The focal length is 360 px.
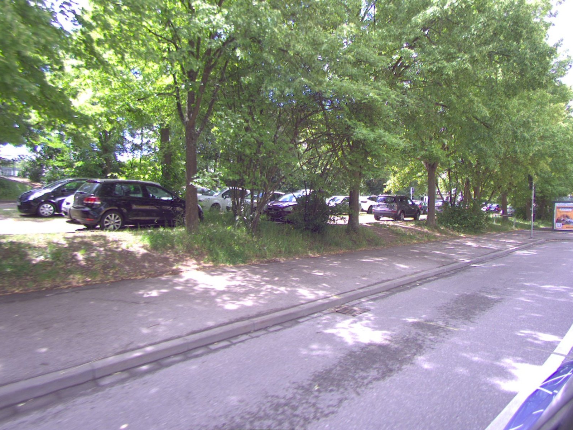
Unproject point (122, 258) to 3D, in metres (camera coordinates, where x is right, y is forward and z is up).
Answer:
(-3.32, 7.00, -0.84)

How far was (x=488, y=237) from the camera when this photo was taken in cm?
1964

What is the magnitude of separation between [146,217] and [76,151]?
78.3ft

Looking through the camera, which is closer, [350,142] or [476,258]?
[350,142]

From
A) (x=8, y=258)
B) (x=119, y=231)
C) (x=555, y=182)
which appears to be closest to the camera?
(x=8, y=258)

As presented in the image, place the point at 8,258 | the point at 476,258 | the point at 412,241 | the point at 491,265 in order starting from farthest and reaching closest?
1. the point at 412,241
2. the point at 476,258
3. the point at 491,265
4. the point at 8,258

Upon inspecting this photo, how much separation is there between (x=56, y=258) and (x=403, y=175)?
2468cm

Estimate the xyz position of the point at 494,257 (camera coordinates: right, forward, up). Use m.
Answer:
(7.21, 12.95, -1.40)

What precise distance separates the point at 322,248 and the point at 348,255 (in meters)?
0.84

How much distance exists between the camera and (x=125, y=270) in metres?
6.45

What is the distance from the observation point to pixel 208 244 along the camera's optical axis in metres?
8.59

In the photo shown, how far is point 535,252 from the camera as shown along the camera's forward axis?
575 inches

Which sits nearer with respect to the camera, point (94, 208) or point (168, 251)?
point (168, 251)

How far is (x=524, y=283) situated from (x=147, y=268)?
7.87m

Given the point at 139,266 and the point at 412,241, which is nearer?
the point at 139,266

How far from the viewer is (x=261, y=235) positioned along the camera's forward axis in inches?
404

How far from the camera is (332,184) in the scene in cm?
1133

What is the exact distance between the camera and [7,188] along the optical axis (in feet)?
69.2

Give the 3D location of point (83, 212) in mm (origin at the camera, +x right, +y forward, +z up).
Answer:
(-5413, 9123, 54)

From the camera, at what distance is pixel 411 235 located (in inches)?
661

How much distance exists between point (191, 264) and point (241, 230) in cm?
272

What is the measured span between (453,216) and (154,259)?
21.1m

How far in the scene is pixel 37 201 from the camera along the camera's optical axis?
12.3 meters
